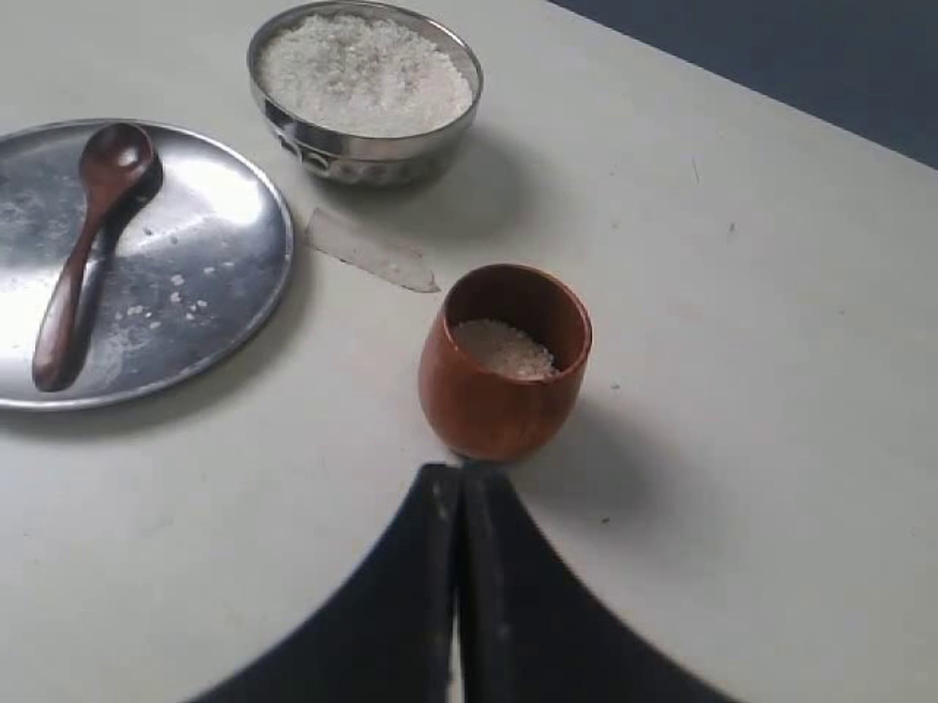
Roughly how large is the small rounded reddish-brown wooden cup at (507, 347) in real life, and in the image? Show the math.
True span ≈ 9.1 cm
Edges: (473, 458), (532, 268)
Span in the image = √((532 − 473)² + (458 − 268)²) = 199 px
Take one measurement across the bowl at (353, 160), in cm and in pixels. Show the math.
True span ≈ 13.0 cm
Edges: (252, 93), (479, 93)
Span in the image = 479 − 252 = 227 px
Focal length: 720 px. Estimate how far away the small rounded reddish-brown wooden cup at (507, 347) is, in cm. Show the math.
Distance from the camera = focal length × true span / span in the image = 720 × 9.1 / 199 = 32.9 cm
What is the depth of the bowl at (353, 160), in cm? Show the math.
Distance from the camera = focal length × true span / span in the image = 720 × 13.0 / 227 = 41.2 cm
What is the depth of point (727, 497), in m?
0.358
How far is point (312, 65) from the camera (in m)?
0.436
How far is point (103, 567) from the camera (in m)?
0.294
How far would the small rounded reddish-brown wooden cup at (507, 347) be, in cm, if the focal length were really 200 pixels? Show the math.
Distance from the camera = focal length × true span / span in the image = 200 × 9.1 / 199 = 9.1 cm
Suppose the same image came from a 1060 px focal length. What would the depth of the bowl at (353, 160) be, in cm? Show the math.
Distance from the camera = focal length × true span / span in the image = 1060 × 13.0 / 227 = 60.7 cm
